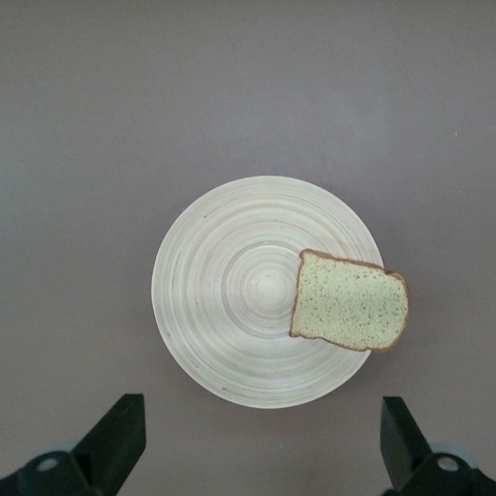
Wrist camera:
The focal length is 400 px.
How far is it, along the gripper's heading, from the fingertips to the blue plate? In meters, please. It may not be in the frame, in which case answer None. None
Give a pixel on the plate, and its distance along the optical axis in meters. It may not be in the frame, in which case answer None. [225, 310], 0.540 m
